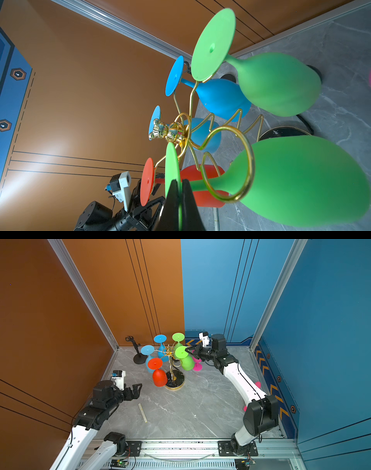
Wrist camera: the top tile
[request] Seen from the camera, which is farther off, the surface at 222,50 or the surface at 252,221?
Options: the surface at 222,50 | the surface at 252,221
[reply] the surface at 252,221
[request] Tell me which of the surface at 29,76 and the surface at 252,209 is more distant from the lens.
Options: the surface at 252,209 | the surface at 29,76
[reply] the surface at 29,76
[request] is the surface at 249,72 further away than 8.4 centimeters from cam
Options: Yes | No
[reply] Yes
